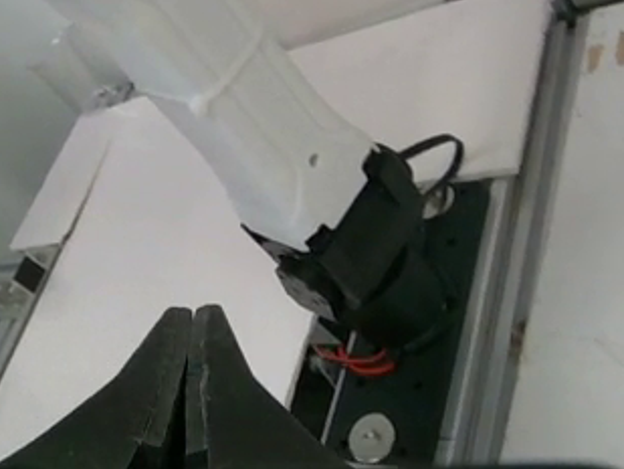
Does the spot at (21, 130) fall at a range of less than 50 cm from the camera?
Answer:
no
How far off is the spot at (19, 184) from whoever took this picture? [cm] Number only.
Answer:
133.8
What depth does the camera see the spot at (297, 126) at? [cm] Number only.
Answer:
36.4
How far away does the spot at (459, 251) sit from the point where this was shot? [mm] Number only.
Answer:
518
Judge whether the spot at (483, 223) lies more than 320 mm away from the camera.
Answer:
yes
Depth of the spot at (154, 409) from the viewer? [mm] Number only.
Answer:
92
